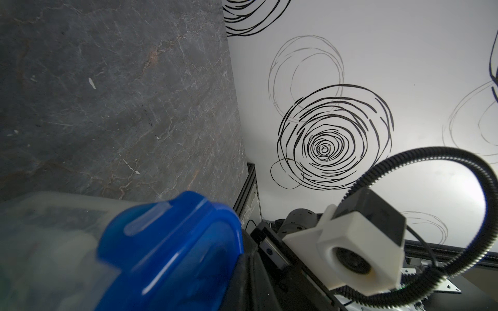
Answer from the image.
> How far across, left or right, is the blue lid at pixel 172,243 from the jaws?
Something like 0.028 m left.
